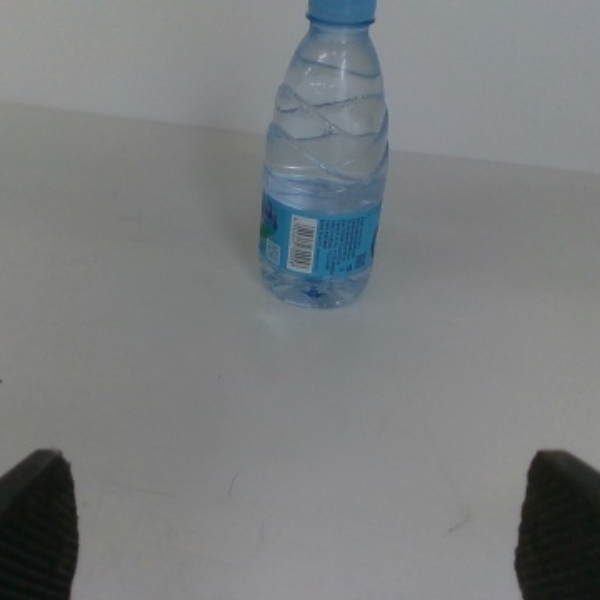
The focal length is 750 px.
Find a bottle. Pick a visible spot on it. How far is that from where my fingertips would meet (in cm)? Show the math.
Where the fingertips would meet: pixel (304, 501), depth: about 11.9 cm
Bottle: pixel (327, 144), depth: about 37.5 cm
Forward = object depth - fingertip depth = 37.5 - 11.9 = 25.6 cm
Right of the fingertips: about 2.5 cm
Down from the fingertips: about -10.9 cm
Total distance = sqrt(forward^2 + right^2 + down^2) = sqrt(25.6^2 + 2.5^2 + (-10.9)^2) = 27.9 cm
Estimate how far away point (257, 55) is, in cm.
60.3
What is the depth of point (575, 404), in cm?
37.2
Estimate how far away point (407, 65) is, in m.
0.587
